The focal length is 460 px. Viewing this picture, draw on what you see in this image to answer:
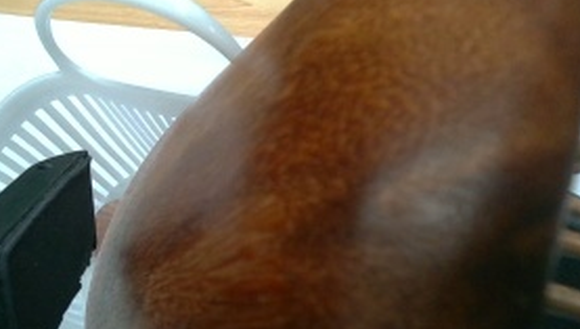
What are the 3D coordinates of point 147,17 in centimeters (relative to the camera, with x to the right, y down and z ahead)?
(-12.0, -12.4, 36.9)

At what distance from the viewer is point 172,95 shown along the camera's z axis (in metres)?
0.163

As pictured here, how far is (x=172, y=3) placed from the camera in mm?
123

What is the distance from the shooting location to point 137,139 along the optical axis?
0.678ft

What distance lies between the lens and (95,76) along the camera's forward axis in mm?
174

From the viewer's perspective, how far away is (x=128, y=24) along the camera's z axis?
367 mm

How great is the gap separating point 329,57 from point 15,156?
0.635 feet

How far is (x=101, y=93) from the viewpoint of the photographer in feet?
0.592

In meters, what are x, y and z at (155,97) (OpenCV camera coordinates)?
(-0.051, -0.026, 0.168)

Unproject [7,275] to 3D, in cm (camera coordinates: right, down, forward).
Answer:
(-3.8, 1.5, 5.7)

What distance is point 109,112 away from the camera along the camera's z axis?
192mm

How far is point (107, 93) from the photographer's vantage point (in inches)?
7.04

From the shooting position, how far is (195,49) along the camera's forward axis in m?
0.320
